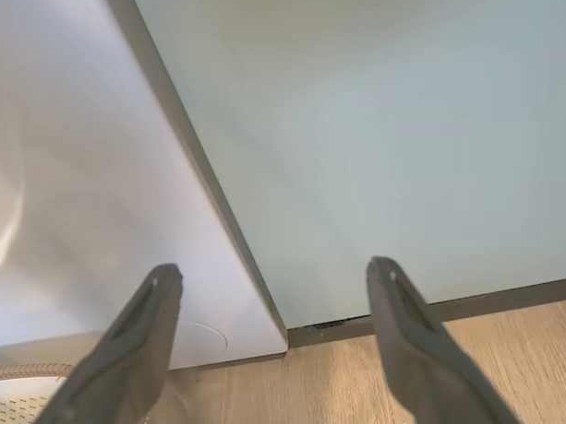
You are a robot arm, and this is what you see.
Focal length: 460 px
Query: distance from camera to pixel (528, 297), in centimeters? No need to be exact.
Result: That's 47 cm.
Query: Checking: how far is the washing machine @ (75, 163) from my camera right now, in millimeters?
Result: About 283 mm.
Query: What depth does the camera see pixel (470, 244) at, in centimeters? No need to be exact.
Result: Pixel (470, 244) sits about 38 cm away.
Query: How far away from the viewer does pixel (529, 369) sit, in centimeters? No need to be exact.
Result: It's 46 cm away.
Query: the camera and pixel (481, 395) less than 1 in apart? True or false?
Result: False
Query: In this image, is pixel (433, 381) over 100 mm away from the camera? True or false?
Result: False
